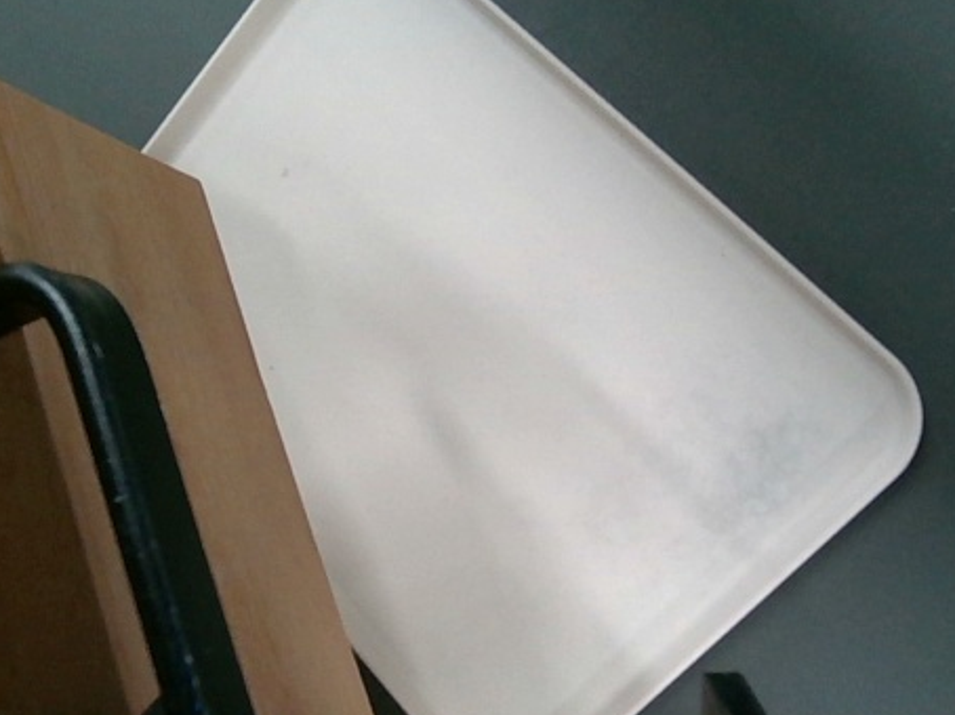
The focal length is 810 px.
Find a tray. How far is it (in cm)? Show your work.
Pixel: (575, 413)
Endpoints: (194, 83), (732, 622)
Apparent size = sqrt((732 - 194)**2 + (622 - 83)**2) = 762 px
True size ~ 38.2 cm
Distance from the camera = focal length * true size / apparent size = 810 * 38.2 / 762 = 40.6 cm
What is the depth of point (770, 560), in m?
0.35
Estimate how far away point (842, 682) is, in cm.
34.0
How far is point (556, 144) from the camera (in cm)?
37.6
